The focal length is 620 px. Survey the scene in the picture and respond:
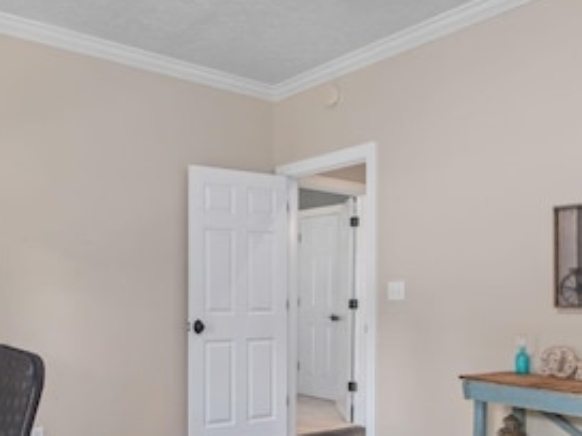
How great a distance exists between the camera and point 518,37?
3.65 metres

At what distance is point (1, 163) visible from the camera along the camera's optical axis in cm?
366

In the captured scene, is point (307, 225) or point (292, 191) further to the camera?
point (307, 225)

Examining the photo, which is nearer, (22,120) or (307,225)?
(22,120)

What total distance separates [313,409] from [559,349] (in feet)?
12.0

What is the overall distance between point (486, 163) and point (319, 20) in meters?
1.30

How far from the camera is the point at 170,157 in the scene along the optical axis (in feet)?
14.7

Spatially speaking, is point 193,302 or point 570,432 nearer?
point 570,432

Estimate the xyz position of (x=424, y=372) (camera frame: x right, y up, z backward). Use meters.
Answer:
(0.81, -0.97, -3.83)

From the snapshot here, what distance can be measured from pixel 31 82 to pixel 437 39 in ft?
8.23

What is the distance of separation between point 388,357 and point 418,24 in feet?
6.81

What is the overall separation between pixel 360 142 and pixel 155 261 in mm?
1645

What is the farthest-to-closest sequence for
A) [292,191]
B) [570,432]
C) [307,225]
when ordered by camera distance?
[307,225], [292,191], [570,432]

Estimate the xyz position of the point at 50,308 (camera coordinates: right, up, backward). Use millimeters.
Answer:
(-1531, -576, -3748)

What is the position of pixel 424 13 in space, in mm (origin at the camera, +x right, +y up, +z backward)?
(755, 1168, -3893)

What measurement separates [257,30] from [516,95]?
1.58m

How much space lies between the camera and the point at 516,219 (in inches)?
139

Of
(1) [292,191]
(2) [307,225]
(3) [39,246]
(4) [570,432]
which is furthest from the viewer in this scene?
(2) [307,225]

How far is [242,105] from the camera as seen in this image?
4975 mm

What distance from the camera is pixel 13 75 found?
3782 mm

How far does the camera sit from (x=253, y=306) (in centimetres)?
464

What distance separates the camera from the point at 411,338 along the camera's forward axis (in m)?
3.93

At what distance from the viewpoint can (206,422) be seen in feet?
14.1
